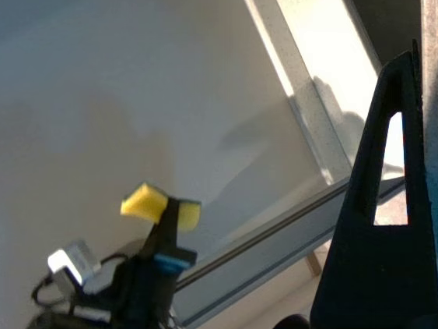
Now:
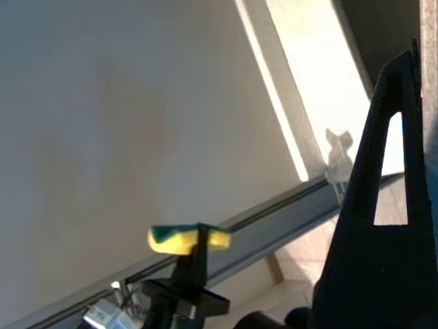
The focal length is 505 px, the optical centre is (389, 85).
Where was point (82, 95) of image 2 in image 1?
[104, 116]
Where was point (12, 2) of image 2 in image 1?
[29, 30]
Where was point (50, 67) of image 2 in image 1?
[71, 91]
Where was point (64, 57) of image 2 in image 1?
[84, 80]
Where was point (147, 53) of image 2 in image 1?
[165, 69]
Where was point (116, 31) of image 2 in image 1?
[133, 49]
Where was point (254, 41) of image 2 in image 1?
[271, 48]
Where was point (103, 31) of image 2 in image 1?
[121, 51]
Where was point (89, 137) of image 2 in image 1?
[115, 157]
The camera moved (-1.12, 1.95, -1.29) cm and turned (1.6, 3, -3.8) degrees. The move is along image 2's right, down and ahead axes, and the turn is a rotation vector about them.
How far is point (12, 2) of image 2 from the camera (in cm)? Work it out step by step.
Same point in image 1: (29, 30)
Lens distortion: too large to triangulate
Depth ~ 60.6 cm
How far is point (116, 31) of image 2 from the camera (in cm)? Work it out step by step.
Same point in image 1: (133, 49)
Lens distortion: small
Without the rotation = (133, 49) rotated by (-1.6, -3, 3.8) degrees = (102, 44)
Shift in x = 102 - 116 = -14 px
Pixels from centre = 102 - 389 = -287 px
Depth = (focal length * move right - pixels from centre * move ahead) / shift = (505 * (-1.12) - (-287) * (-1.29)) / (-14) = (-565.6 - 370.23) / (-14) = -935.83 / (-14) = 66.8 cm
